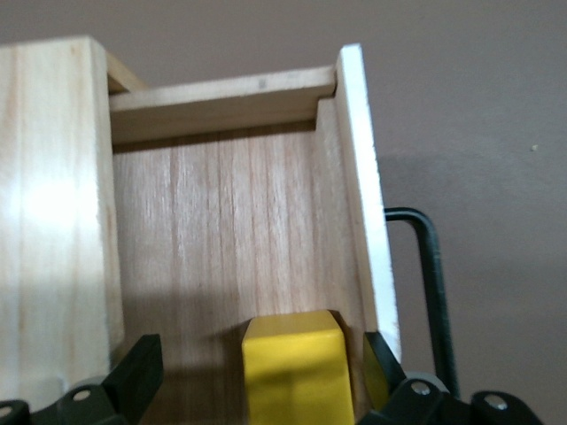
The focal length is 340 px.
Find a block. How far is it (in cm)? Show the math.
Location: (294, 353)
Endpoints: (245, 376), (347, 366)
Span in pixels = √((347 - 245)² + (376 - 366)²) = 102 px
Real span ≈ 4.8 cm
Distance = focal length · real span / span in pixels = 340 · 4.8 / 102 = 16.0 cm
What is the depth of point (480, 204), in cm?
32.6
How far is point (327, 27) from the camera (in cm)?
34.7
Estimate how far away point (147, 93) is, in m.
0.171
